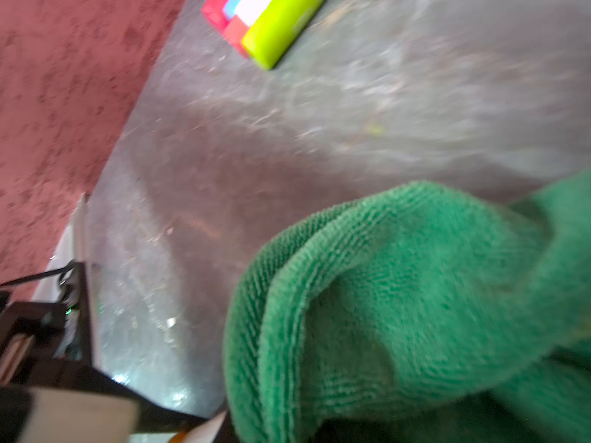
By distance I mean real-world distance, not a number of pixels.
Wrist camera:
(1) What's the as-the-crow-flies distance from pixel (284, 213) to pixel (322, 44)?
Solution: 4.5 inches
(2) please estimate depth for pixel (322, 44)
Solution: 6.8 inches
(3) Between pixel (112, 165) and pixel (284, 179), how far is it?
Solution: 17.3 inches
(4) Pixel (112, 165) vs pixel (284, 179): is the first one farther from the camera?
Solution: yep
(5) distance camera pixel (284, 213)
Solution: 6.0 inches
